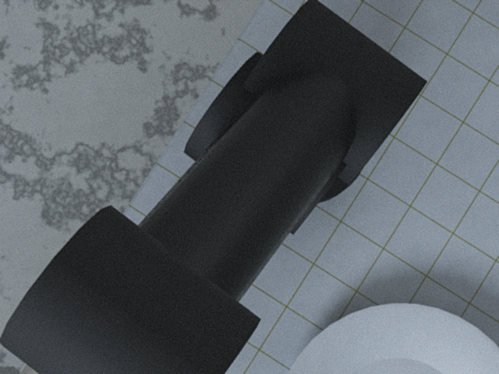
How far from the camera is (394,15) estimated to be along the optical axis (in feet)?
2.022

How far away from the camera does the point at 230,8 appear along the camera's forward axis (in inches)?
50.43

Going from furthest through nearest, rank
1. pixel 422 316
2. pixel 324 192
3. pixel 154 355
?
1. pixel 422 316
2. pixel 324 192
3. pixel 154 355

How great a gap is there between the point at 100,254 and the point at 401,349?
0.341m

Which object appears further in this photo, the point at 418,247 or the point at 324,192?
the point at 418,247

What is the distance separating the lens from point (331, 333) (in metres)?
0.582

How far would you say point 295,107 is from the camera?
37.2 centimetres

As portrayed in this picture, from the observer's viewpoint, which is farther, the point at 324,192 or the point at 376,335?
the point at 376,335

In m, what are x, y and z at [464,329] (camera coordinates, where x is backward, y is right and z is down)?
(-0.583, 0.122, 0.081)

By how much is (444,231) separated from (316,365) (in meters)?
0.111

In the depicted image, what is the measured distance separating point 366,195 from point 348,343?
0.088 m

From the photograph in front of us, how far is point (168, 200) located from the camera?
0.332m

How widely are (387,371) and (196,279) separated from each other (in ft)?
1.050

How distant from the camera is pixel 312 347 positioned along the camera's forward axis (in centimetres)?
58.1

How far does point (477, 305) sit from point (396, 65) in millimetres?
243

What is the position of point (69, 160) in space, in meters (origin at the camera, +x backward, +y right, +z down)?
(-1.265, -0.224, -0.033)

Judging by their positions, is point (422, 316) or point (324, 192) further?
point (422, 316)

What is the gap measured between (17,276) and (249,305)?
71.2cm

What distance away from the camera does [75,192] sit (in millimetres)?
1262

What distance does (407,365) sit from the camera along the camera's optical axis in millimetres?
596

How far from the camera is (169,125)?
1.269 metres

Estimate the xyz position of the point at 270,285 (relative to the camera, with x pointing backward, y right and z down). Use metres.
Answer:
(-0.603, 0.013, 0.058)

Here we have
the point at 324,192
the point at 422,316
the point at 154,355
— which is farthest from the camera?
the point at 422,316
